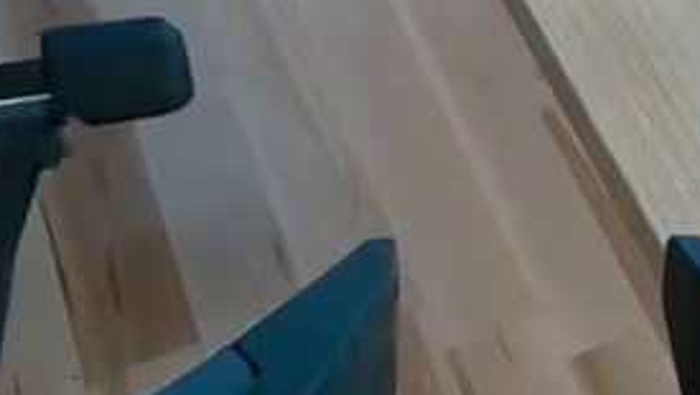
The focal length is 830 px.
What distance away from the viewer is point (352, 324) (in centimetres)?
8.0

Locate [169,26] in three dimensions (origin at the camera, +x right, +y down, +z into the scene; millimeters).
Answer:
(-53, -52, 254)

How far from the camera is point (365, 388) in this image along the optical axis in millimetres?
83

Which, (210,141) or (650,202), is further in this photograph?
(210,141)

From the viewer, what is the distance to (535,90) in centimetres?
39.4

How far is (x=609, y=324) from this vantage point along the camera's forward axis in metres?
0.348

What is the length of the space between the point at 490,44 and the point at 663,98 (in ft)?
0.605

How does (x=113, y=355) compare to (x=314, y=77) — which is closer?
(x=113, y=355)

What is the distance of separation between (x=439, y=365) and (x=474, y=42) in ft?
0.528

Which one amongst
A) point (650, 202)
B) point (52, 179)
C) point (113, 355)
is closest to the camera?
point (650, 202)

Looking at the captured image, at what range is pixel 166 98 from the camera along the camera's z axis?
259 millimetres

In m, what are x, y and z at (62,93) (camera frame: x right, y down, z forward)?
(-0.082, -0.031, 0.251)

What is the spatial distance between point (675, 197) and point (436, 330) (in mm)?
150

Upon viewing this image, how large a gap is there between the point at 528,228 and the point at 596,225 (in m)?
0.033

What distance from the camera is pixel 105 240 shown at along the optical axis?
13.86 inches

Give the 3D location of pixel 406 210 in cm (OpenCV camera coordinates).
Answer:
(2.6, 0.5, 36.4)

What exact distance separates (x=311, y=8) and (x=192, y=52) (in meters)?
0.061

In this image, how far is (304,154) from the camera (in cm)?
37.3

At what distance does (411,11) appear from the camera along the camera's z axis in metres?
0.408

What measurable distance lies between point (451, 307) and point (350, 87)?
113mm

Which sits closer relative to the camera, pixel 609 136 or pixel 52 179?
pixel 609 136

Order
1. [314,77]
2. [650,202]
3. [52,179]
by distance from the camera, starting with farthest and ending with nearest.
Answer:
[314,77], [52,179], [650,202]

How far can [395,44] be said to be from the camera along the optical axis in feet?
1.310
